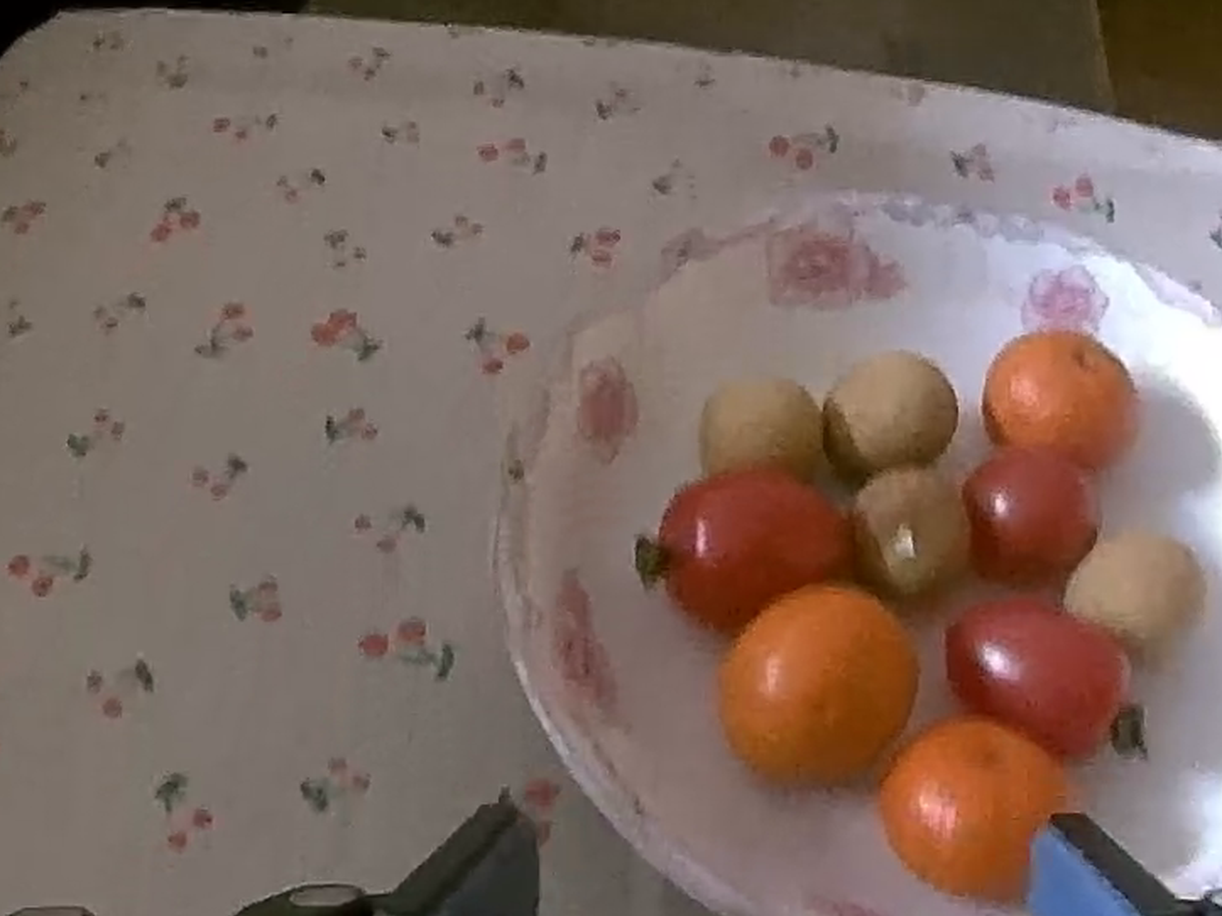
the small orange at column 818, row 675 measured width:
4 cm
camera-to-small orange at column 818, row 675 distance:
21 cm
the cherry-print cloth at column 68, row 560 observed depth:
24 cm
